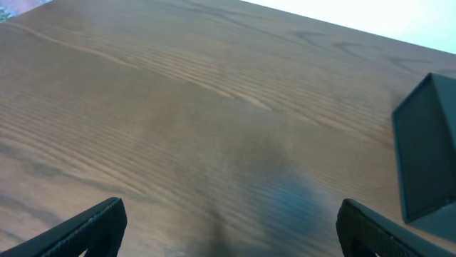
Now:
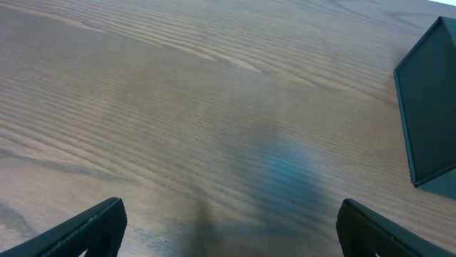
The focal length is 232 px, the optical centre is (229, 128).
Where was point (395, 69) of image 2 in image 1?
[392, 113]
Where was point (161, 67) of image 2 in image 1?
[185, 102]
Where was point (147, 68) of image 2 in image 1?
[173, 103]
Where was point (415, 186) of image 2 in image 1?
[406, 223]
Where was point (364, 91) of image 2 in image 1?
[363, 131]
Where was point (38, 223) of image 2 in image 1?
hidden
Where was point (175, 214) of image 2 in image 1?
[194, 233]
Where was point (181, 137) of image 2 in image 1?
[201, 166]
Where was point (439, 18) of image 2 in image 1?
[429, 74]
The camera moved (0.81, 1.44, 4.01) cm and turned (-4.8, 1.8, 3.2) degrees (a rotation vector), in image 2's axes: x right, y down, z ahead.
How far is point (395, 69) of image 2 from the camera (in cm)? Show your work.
In image 1: (392, 113)
Lens distortion: small
Corrected for the turn = (392, 113) rotated by (4.8, -1.8, -3.2) degrees = (381, 85)
Shift in y = 85 - 69 = 16 px
Pixels from centre = 85 - 128 = -43 px
Depth = (focal length * move down - pixels from centre * move ahead) / shift = (232 * 1.44 - (-43) * 4.01) / 16 = (334.08 - (-172.43)) / 16 = 506.51 / 16 = 31.7 cm
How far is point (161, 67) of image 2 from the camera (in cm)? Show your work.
In image 1: (185, 102)
Lens distortion: small
Corrected for the turn = (185, 102) rotated by (4.8, -1.8, -3.2) degrees = (175, 85)
Shift in y = 85 - 67 = 18 px
Pixels from centre = 85 - 128 = -43 px
Depth = (focal length * move down - pixels from centre * move ahead) / shift = (232 * 1.44 - (-43) * 4.01) / 18 = (334.08 - (-172.43)) / 18 = 506.51 / 18 = 28.1 cm
